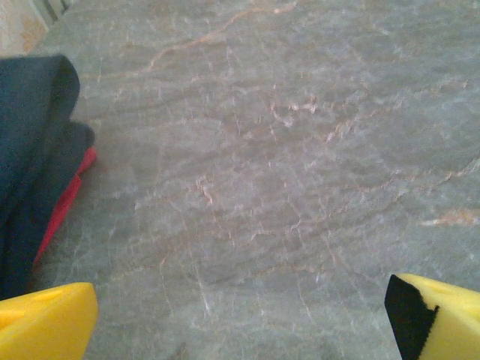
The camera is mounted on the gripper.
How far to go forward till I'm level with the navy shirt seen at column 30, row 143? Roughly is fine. Around 7cm forward.
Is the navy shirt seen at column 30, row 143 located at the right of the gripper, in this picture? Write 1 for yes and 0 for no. 0
